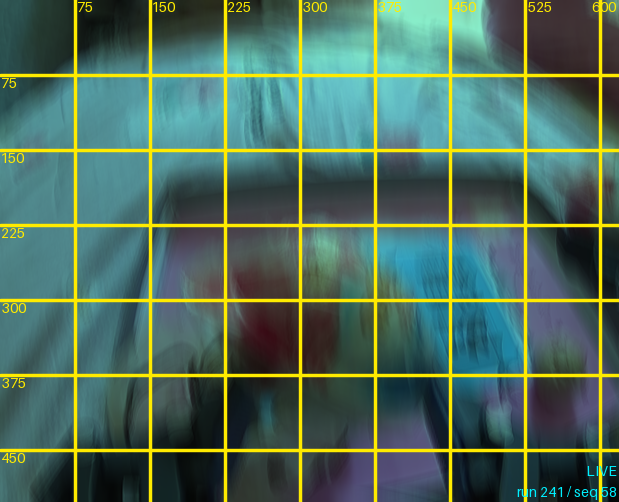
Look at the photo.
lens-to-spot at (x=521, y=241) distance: 24.1 centimetres
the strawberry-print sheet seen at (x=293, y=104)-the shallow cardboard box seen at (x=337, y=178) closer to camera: the shallow cardboard box
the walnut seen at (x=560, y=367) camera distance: 14.1 centimetres
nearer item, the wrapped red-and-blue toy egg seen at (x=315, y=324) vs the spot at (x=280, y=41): the wrapped red-and-blue toy egg seen at (x=315, y=324)
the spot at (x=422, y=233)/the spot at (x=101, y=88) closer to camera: the spot at (x=422, y=233)
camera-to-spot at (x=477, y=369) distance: 17.3 centimetres
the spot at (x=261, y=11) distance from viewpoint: 89.9 centimetres
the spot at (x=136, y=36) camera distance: 87.8 centimetres
